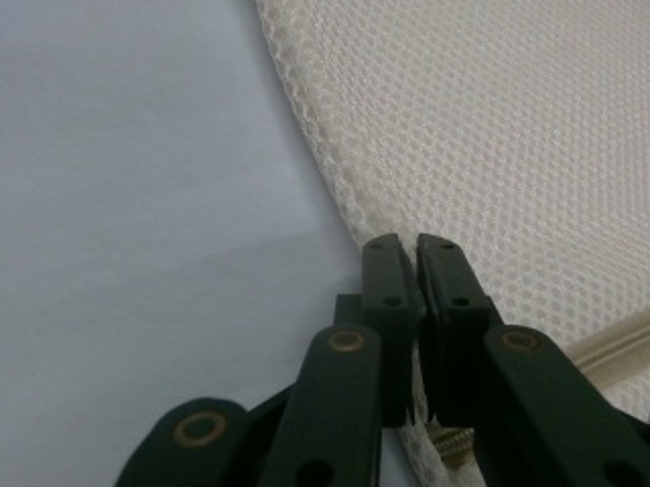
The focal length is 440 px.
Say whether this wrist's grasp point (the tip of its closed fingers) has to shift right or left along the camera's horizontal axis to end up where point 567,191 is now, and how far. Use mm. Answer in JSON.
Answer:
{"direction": "right", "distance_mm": 61}

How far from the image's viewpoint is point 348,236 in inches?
4.10

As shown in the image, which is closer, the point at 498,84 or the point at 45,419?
the point at 45,419

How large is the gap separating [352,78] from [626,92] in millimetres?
114

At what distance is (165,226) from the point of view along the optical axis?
119mm

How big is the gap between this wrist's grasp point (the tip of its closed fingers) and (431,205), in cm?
2.3

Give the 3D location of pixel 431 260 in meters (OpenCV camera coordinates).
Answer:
(0.022, 0.004, 0.089)

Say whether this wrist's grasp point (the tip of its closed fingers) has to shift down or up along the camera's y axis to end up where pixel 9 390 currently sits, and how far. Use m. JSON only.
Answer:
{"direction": "down", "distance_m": 0.024}

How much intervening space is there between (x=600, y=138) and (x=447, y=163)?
2.81 inches

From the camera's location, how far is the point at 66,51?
122mm

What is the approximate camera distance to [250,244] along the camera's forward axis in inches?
4.23

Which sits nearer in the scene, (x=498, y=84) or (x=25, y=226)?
(x=25, y=226)

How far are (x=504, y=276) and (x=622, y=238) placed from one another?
0.055 m

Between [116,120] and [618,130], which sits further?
[618,130]

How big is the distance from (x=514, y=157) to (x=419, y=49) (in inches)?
1.91

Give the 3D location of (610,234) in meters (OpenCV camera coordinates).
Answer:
(0.095, -0.003, 0.137)

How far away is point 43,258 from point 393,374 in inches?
3.45

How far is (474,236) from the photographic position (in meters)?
0.121

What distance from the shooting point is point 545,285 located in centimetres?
12.0

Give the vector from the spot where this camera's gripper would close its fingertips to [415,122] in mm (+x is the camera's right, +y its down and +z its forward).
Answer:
(8, -45, 21)

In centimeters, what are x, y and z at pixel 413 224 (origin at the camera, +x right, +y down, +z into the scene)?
(2.4, -0.5, 11.6)

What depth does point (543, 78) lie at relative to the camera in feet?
0.511

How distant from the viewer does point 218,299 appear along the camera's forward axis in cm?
11.7

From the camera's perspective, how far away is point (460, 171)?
0.426 ft

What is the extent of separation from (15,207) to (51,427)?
5.2cm
